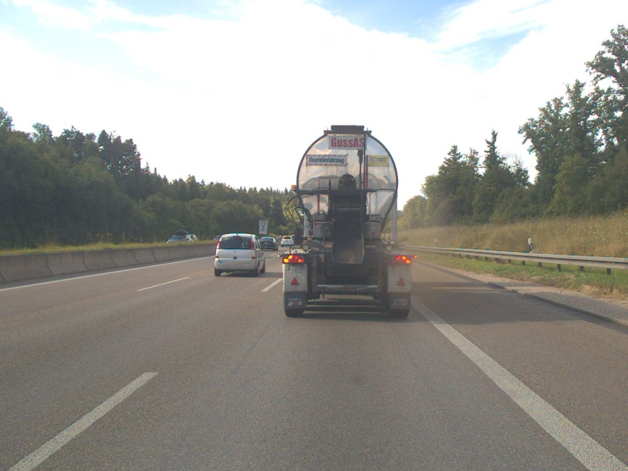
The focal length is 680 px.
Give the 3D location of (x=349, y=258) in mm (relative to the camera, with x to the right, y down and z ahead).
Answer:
(638, 393, 12379)

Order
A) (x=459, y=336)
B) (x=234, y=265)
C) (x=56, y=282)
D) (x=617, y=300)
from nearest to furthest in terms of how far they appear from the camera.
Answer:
(x=459, y=336), (x=617, y=300), (x=56, y=282), (x=234, y=265)

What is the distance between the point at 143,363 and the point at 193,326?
3358mm

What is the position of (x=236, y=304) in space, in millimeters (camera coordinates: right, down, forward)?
(-1741, 1478, 15579)

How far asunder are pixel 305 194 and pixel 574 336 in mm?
5477

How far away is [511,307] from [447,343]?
18.0 feet

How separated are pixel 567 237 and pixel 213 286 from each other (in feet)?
56.7

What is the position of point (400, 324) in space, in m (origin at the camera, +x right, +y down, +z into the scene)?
(1.56, 1.51, 12.21)

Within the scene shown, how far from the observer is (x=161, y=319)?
12543 millimetres

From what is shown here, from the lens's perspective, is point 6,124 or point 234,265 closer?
point 234,265

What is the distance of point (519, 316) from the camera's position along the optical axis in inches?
522

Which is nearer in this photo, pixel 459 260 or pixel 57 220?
pixel 459 260

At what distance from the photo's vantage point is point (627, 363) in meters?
8.26

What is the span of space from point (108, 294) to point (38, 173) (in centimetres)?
5807

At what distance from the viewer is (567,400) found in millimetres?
6361

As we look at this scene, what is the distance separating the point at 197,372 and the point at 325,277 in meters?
5.14

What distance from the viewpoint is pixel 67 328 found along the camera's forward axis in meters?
11.3

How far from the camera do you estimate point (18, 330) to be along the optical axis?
11.1 metres

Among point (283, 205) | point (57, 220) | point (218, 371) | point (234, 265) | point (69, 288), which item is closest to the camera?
point (218, 371)

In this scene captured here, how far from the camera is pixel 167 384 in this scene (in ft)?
23.3

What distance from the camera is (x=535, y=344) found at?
9.67 meters

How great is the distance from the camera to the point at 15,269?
2260 centimetres

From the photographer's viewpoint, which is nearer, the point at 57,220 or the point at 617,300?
the point at 617,300
